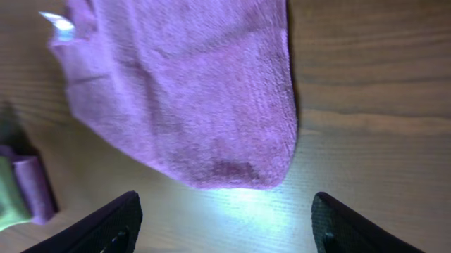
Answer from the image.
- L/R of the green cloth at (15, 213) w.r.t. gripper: left
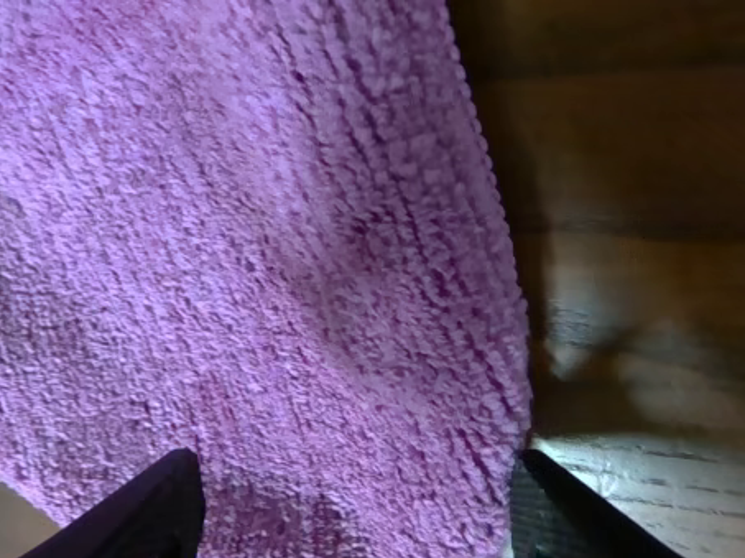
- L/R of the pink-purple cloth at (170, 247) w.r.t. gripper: left
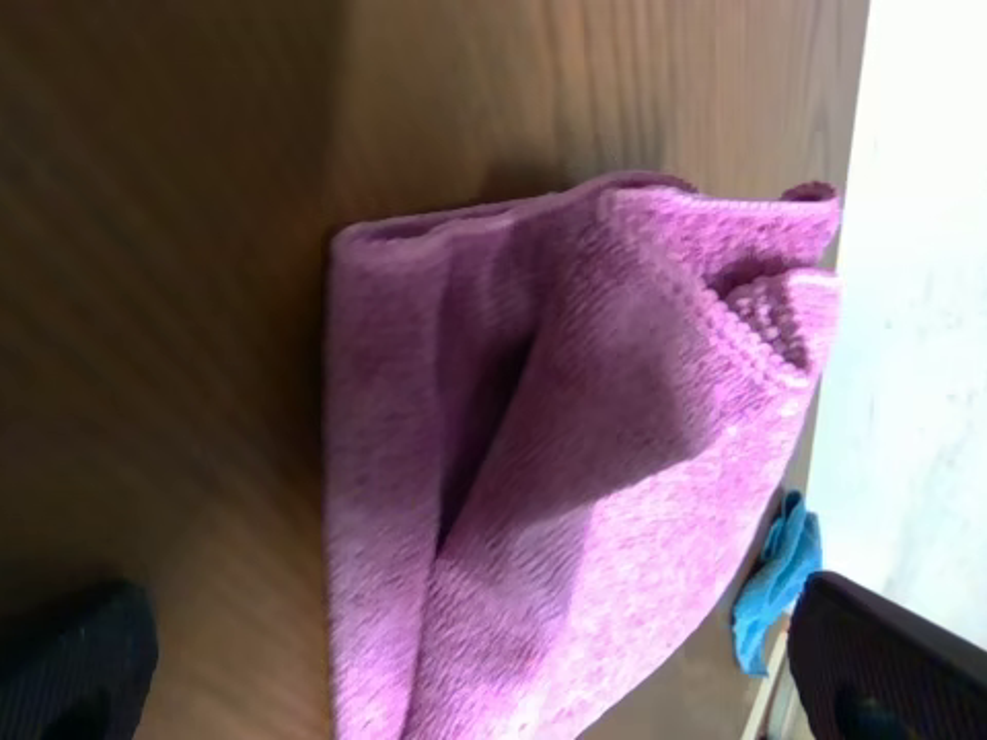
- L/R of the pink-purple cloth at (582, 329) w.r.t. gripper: right
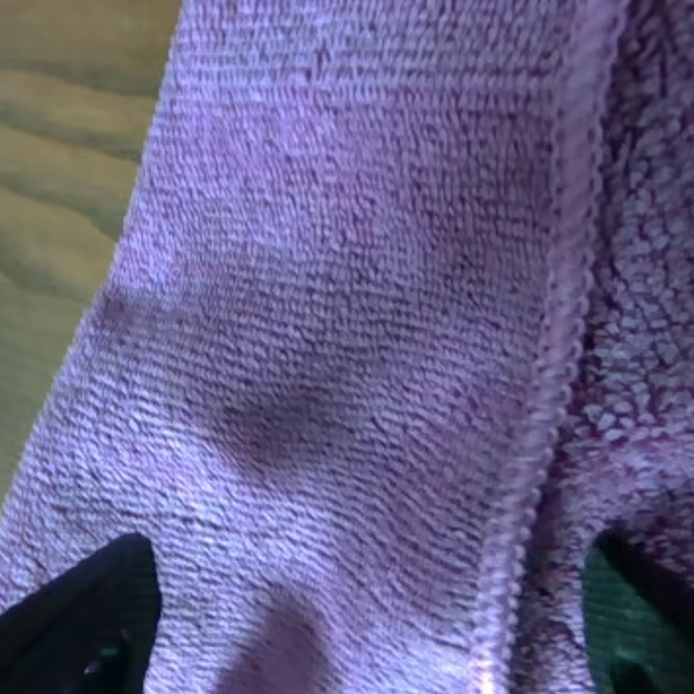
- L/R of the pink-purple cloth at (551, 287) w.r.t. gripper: right
